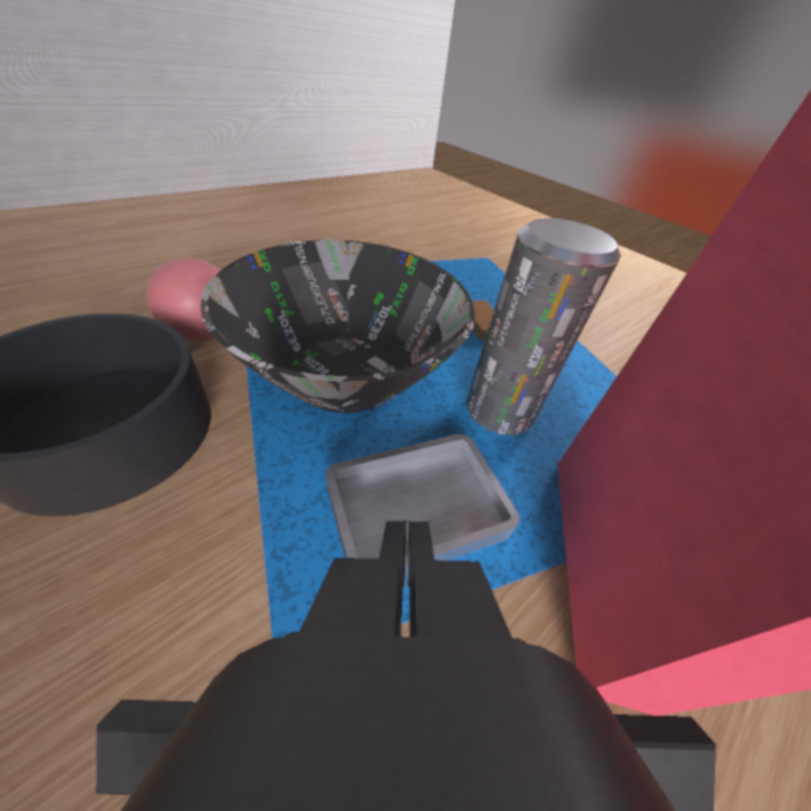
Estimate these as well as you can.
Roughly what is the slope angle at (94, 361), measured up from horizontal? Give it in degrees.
90 deg.
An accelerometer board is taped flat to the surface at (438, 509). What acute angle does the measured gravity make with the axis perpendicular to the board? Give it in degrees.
0 deg.
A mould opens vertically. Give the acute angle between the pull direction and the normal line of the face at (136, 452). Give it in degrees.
90 deg.
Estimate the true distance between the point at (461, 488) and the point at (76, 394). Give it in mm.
264 mm.
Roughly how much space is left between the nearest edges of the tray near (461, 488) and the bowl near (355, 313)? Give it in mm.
32 mm.
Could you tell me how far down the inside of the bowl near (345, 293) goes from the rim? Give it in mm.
67 mm.
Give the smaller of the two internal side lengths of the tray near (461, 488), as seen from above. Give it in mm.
60 mm.
